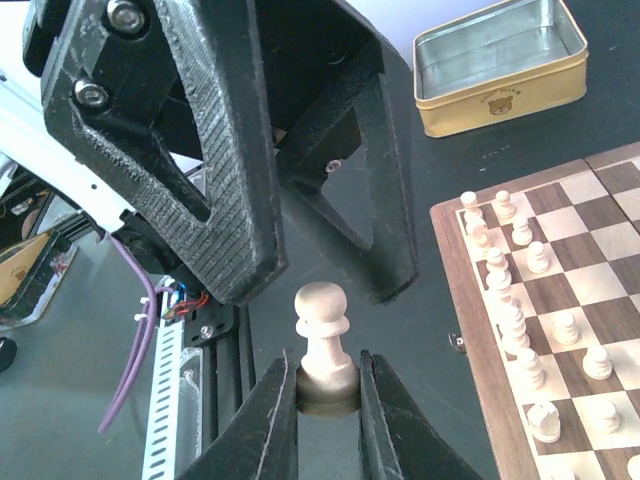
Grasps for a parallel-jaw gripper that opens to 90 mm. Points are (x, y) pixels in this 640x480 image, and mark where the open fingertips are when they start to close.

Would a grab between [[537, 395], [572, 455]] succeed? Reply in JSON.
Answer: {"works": true}

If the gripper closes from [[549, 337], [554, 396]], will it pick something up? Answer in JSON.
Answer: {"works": false, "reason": "misses"}

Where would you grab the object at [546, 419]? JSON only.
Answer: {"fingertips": [[533, 398], [559, 456]]}

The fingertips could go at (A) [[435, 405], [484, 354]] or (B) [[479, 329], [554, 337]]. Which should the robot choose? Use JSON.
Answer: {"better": "B", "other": "misses"}

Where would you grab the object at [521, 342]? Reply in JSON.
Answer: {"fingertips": [[498, 350], [535, 326]]}

